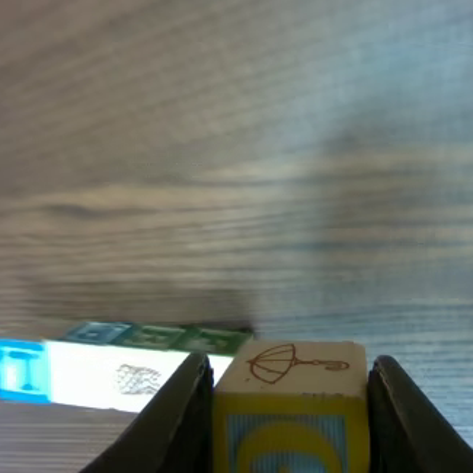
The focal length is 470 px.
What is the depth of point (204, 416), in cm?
8.2
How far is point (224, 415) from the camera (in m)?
0.083
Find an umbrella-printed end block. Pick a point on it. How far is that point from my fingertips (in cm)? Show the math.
Where the fingertips would meet: pixel (290, 382), depth ≈ 9.5 cm
Umbrella-printed end block: pixel (290, 392), depth ≈ 8.4 cm
Ahead = object depth - fingertip depth = 8.4 - 9.5 = -1.1 cm
Right of the fingertips ≈ 0.0 cm
Down from the fingertips ≈ -0.2 cm
Straight-line distance = sqrt(ahead^2 + right^2 + down^2) = sqrt((-1.1)^2 + 0.0^2 + (-0.2)^2) = 1.1 cm
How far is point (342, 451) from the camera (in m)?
0.081
